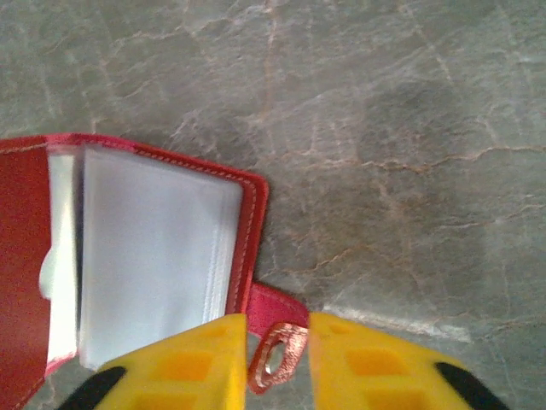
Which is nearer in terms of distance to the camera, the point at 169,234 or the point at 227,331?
the point at 227,331

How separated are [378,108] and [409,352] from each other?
6.7 centimetres

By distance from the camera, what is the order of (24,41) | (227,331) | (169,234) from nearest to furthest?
1. (227,331)
2. (169,234)
3. (24,41)

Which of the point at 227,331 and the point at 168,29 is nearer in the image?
the point at 227,331

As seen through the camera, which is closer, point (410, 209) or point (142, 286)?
point (410, 209)

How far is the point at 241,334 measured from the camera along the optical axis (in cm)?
7.8

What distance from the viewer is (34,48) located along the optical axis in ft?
0.47

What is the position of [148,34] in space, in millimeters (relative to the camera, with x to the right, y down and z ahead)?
(-48, -62, 123)

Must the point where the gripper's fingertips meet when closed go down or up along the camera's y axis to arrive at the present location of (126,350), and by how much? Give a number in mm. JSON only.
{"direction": "down", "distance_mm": 28}

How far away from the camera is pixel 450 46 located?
9.1 centimetres

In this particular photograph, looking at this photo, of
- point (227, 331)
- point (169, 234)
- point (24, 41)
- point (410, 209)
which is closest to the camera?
point (227, 331)

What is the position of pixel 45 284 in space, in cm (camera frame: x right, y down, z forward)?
(-8.7, 3.1, 12.4)

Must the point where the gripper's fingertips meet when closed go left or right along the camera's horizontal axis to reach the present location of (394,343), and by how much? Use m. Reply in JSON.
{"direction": "right", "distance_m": 0.025}

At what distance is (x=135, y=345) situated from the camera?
0.14 m

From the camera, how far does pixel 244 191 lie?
0.12 meters

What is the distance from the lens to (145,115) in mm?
130

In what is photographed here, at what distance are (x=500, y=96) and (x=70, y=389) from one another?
0.790 ft

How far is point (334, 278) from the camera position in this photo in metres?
0.12

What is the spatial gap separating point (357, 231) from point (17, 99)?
16.3 centimetres

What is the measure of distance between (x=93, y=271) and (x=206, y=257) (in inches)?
2.04

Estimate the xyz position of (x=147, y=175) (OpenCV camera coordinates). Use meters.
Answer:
(-0.047, -0.010, 0.121)

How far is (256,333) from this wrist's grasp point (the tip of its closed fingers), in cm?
3.8

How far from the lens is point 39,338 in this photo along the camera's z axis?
0.13m

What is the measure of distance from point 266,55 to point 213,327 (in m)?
0.08

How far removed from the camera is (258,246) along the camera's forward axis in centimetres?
12.4

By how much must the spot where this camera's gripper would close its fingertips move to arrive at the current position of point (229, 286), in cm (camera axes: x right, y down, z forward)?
(-1.8, -0.4, 3.0)

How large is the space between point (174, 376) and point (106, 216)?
7.9 cm
